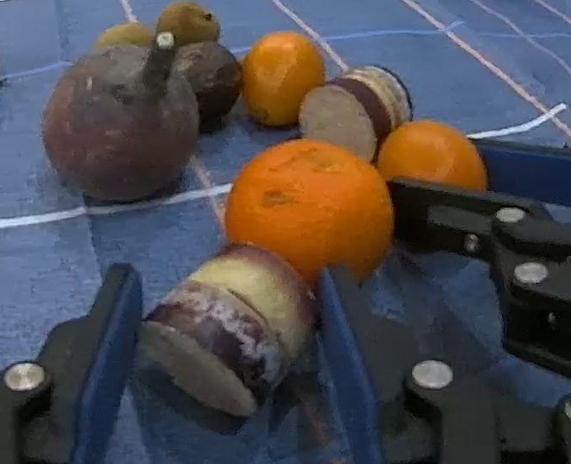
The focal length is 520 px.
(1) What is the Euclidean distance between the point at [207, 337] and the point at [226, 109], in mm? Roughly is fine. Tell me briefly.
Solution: Roughly 110 mm.
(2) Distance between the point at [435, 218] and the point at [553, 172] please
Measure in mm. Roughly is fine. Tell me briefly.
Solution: Just about 53 mm.
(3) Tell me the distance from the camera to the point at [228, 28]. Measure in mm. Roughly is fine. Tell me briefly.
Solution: Looks like 255 mm.
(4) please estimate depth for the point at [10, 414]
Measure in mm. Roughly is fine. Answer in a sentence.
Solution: The point at [10, 414] sits about 67 mm away.
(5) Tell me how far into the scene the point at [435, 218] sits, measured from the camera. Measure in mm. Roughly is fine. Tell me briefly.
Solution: Looks like 139 mm.
